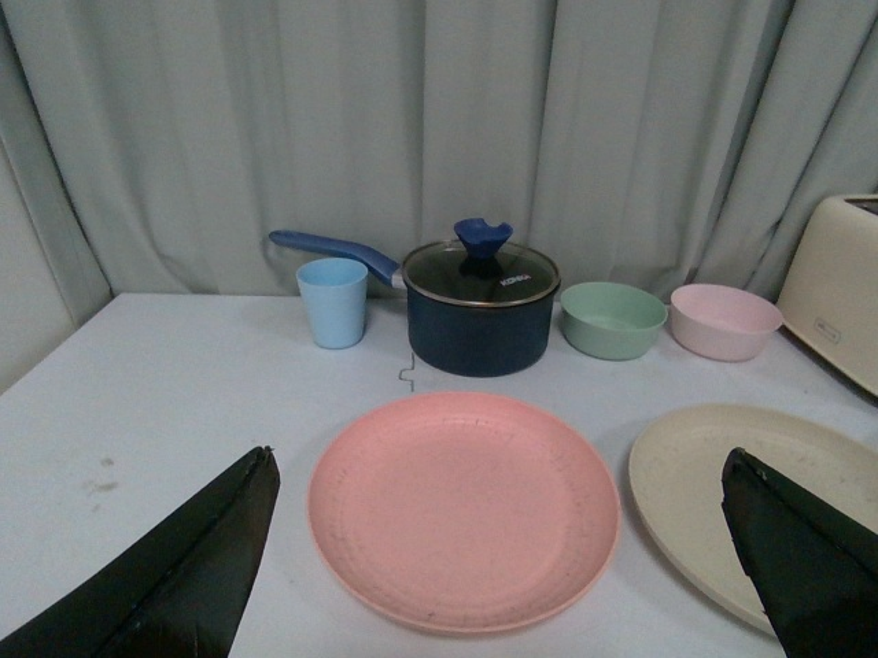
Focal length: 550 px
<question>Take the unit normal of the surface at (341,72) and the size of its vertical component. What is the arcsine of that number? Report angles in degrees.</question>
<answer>5°</answer>
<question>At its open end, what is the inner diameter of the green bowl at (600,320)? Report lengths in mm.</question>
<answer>108 millimeters</answer>
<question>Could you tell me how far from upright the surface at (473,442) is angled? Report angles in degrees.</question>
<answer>73°</answer>
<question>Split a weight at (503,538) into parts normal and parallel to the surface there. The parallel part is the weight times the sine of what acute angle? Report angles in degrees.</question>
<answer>7°</answer>
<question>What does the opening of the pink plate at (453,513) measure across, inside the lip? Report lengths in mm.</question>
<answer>213 millimeters</answer>
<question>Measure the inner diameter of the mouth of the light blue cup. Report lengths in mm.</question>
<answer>69 millimeters</answer>
